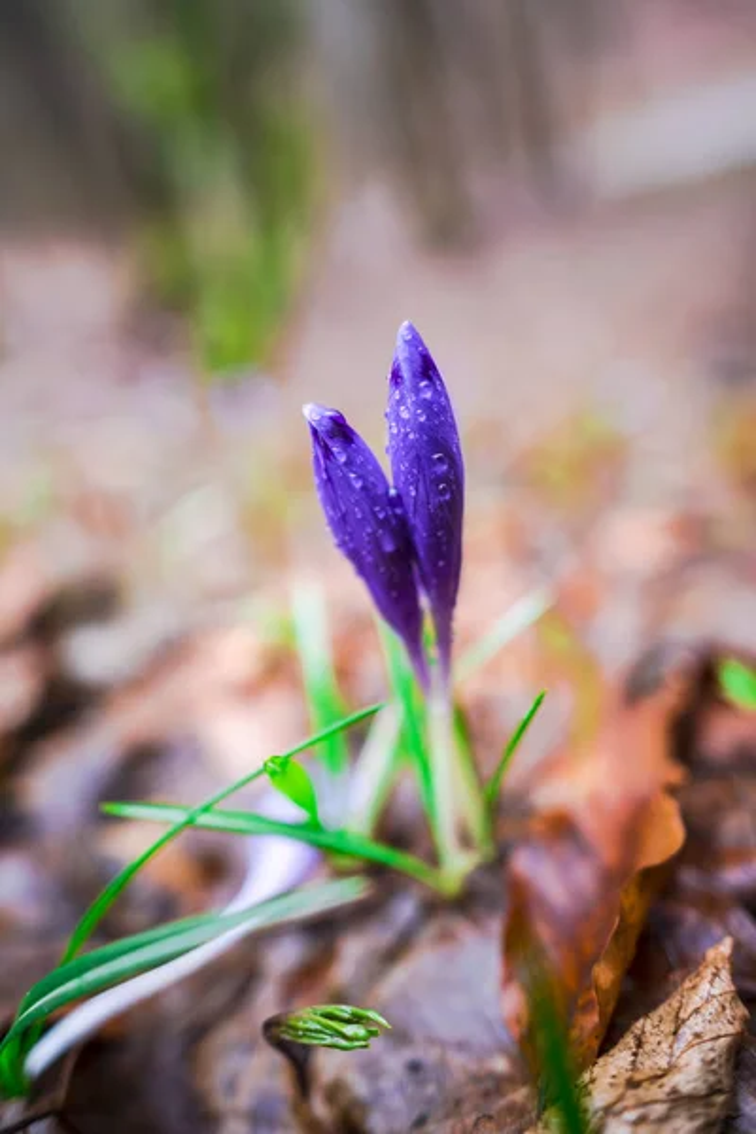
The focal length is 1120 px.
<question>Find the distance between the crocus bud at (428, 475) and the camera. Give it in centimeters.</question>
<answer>12 cm</answer>
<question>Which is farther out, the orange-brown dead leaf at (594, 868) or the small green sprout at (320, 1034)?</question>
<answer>the orange-brown dead leaf</answer>
